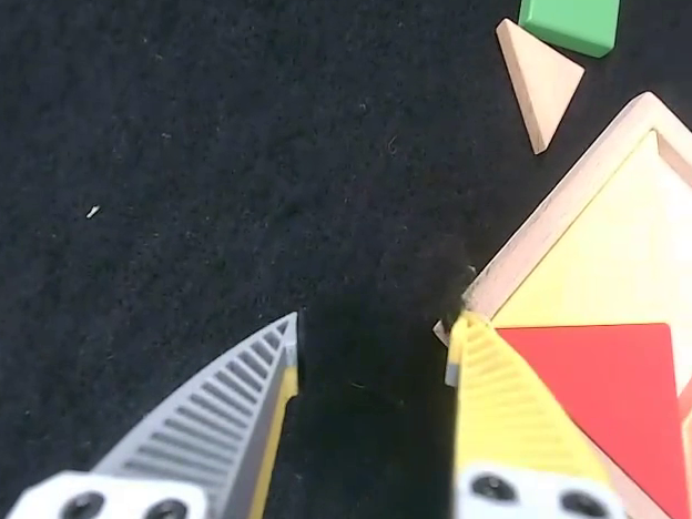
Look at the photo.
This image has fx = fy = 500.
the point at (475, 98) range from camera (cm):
18
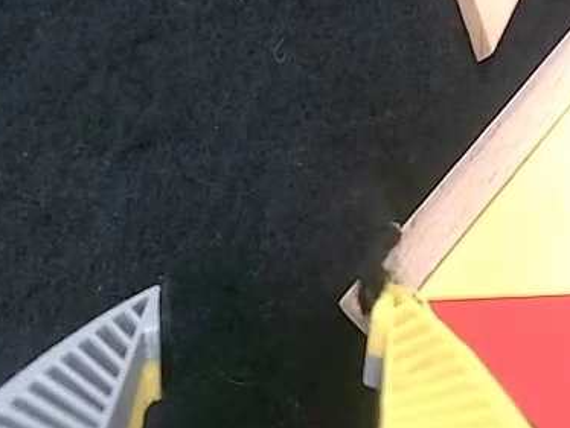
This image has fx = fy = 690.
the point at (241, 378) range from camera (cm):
16
